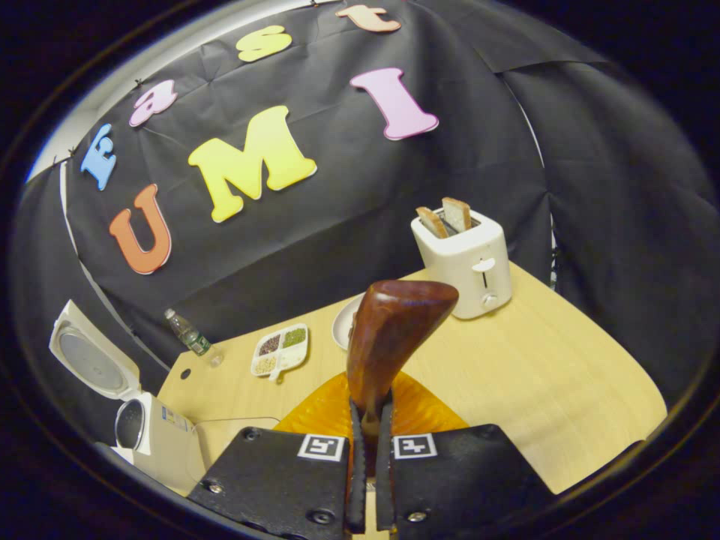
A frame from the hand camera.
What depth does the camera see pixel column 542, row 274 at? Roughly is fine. roughly 78 cm
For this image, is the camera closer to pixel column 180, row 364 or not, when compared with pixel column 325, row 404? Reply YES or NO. NO
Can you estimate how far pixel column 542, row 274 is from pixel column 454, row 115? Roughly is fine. roughly 76 cm
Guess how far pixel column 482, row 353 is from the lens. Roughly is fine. roughly 31 cm
